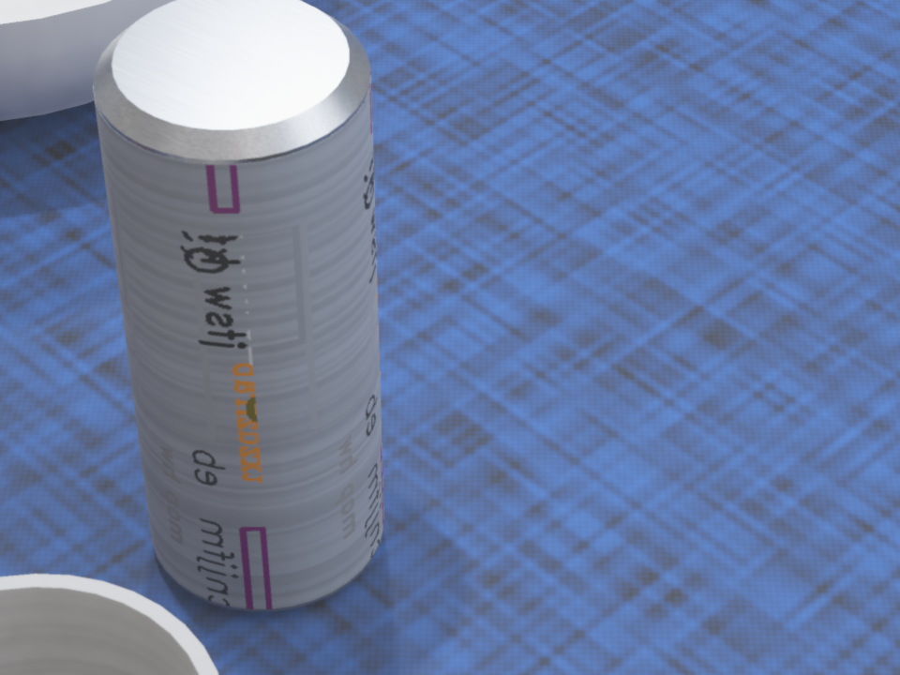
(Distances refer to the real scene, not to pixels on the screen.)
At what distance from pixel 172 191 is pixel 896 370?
0.217 m

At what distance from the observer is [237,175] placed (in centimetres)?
42.5

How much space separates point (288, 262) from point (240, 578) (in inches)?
3.55

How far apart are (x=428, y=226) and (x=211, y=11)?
169mm

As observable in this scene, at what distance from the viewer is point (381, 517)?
0.519 metres

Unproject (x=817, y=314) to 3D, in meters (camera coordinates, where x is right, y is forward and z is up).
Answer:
(0.093, 0.586, 0.006)

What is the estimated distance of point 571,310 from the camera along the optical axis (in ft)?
1.925

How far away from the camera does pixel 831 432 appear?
0.554 m

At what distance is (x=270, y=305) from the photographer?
44.8 cm

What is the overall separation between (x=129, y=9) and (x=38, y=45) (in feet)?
0.081

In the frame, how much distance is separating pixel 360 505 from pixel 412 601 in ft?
0.093

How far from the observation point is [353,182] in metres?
0.443

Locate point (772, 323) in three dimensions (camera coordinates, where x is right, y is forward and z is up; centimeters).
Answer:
(8.1, 58.3, 0.3)

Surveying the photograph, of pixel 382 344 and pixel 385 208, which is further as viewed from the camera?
pixel 385 208

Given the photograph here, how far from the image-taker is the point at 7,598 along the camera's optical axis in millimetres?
404

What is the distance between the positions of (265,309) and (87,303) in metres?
0.152

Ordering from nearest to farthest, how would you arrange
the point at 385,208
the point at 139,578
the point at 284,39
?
the point at 284,39
the point at 139,578
the point at 385,208

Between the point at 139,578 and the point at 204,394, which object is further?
the point at 139,578

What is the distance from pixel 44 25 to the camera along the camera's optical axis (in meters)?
0.574

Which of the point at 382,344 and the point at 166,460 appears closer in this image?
the point at 166,460

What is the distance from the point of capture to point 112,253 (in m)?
0.603

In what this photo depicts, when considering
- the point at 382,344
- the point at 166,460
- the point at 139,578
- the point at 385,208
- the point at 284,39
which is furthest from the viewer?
the point at 385,208

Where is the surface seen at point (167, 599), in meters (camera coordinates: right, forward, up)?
(-0.063, 0.516, -0.058)
